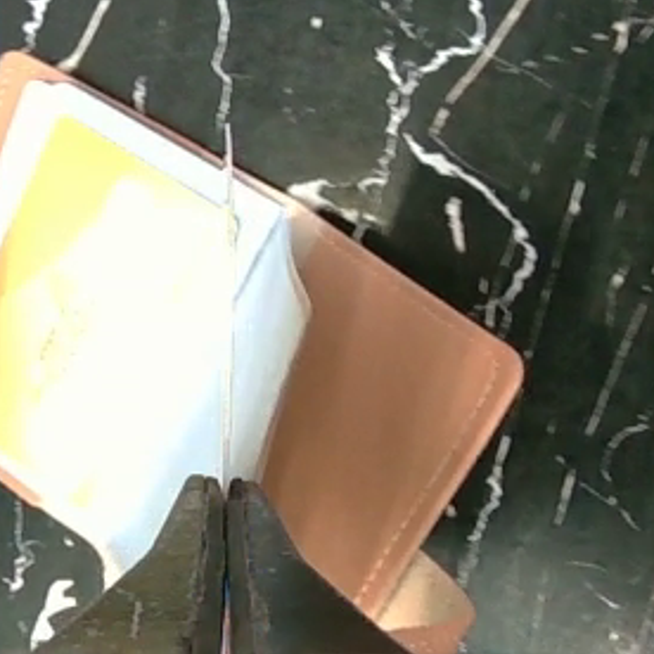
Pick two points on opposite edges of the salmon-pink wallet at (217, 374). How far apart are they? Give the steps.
Real span ~ 10.0 cm
Endpoints: (114, 563), (308, 210)
Apparent span = sqrt((308 - 114)**2 + (563 - 210)**2) = 403 px
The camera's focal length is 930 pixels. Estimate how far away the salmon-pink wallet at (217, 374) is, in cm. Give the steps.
Distance = focal length * real span / apparent span = 930 * 10.0 / 403 = 23.1 cm
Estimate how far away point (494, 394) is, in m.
0.196
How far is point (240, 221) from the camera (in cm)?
21.1
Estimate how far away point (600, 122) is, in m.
0.183
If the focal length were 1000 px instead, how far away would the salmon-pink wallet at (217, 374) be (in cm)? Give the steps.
Distance = focal length * real span / apparent span = 1000 * 10.0 / 403 = 24.8 cm
